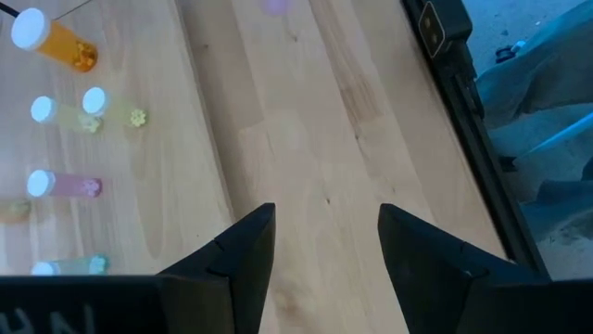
**Question:** If the photo is cropped starting at the lower edge, would the small bottle at pixel (48, 184) be removed before the orange bottle at pixel (40, 35)?
**Answer:** Yes.

**Question:** Using clock directions with 12 straight ahead, is the orange bottle at pixel (40, 35) nearer 9 o'clock or 3 o'clock for someone in front of the camera facing it?
**Answer:** 3 o'clock.

**Question:** Is the gripper's horizontal pixel coordinate smaller or larger than the small bottle at pixel (48, 184)'s, when x is measured from the left edge of the camera image?
**Answer:** Larger.

